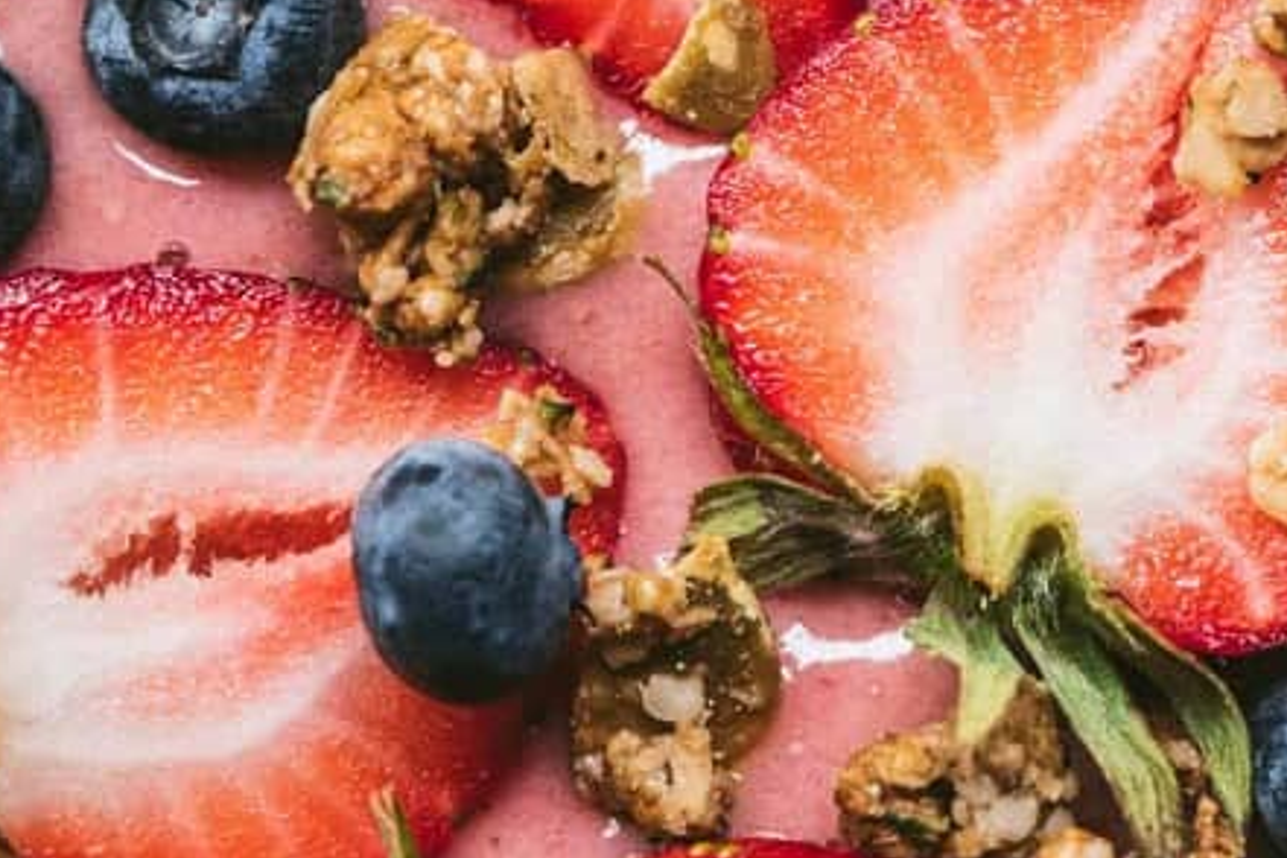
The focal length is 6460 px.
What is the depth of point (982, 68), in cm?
29.0
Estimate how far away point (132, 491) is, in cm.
29.0
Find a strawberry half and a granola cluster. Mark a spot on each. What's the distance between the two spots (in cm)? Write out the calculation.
Strawberry half: at (106, 608), depth ~ 29.1 cm
Granola cluster: at (465, 176), depth ~ 28.7 cm
Difference across the image ~ 2.6 cm
Depth difference = 29.1 - 28.7 = 0.4 cm
Total distance = sqrt(difference across the image**2 + depth difference**2) = sqrt(2.6**2 + 0.4**2) = 2.6 cm
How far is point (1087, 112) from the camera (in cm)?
29.0
